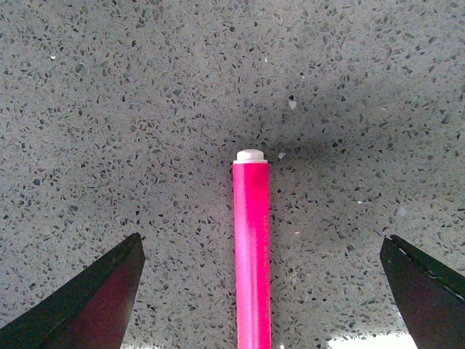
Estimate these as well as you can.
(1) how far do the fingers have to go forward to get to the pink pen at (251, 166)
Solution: 3.2 centimetres.
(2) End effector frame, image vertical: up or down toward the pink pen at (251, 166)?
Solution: Up.
